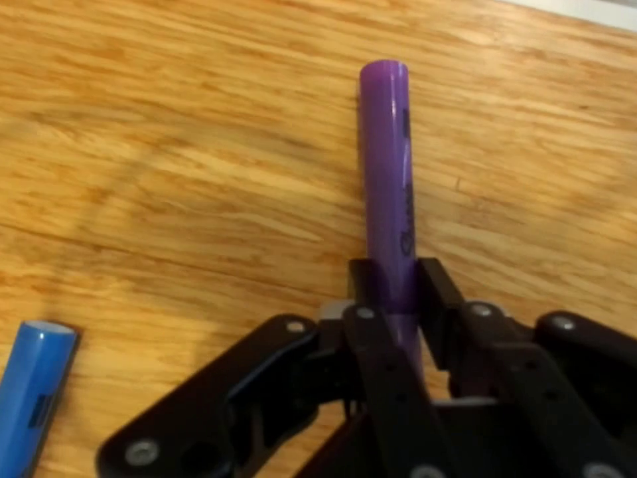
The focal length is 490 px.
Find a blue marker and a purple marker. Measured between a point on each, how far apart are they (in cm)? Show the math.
Blue marker: at (21, 405), depth ~ 16.3 cm
Purple marker: at (388, 180), depth ~ 17.3 cm
Gap across the image ~ 14.6 cm
Depth gap = 17.3 - 16.3 = 1.0 cm
Total distance = sqrt(gap across the image**2 + depth gap**2) = sqrt(14.6**2 + 1.0**2) = 14.6 cm
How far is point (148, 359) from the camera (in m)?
0.18
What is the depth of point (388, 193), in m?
0.17
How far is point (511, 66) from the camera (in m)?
0.20
